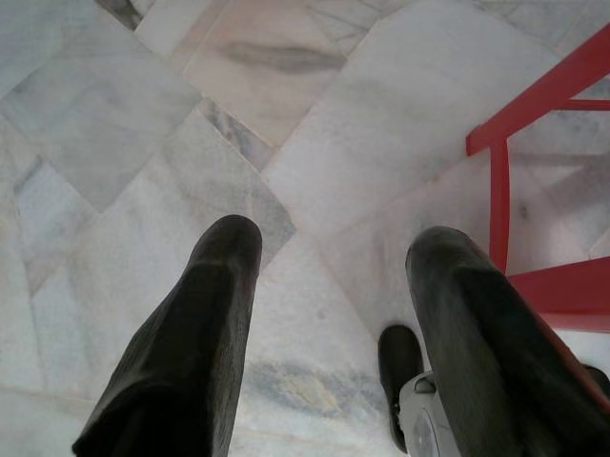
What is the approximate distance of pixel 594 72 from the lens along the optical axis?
1.197 ft

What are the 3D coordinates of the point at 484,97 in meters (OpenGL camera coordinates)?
(0.320, 0.236, -0.689)

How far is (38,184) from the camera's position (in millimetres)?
814

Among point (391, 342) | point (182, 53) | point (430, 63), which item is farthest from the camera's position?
point (182, 53)

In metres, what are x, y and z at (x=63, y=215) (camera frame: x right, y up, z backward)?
(-0.502, 0.026, -0.791)

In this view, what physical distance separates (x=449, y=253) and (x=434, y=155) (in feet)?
2.111

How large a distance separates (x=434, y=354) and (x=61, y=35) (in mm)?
1081

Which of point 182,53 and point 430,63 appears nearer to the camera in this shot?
point 430,63

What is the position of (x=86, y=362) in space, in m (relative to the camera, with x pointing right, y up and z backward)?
(-0.424, -0.258, -0.737)

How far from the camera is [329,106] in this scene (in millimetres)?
728

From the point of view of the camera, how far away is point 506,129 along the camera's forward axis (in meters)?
0.539

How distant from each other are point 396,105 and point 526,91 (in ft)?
0.839

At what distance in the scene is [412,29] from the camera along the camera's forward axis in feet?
2.398

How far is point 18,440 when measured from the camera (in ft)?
2.431

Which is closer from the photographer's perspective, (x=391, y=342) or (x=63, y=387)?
(x=391, y=342)

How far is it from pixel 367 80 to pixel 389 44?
0.084m

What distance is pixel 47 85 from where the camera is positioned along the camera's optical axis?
85.6cm

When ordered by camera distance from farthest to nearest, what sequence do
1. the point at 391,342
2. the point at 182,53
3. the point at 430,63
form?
the point at 182,53 → the point at 430,63 → the point at 391,342

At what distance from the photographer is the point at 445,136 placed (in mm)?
688

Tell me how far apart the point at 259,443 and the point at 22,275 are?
0.586 m

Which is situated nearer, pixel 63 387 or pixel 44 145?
pixel 63 387

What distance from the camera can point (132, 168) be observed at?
2.547ft
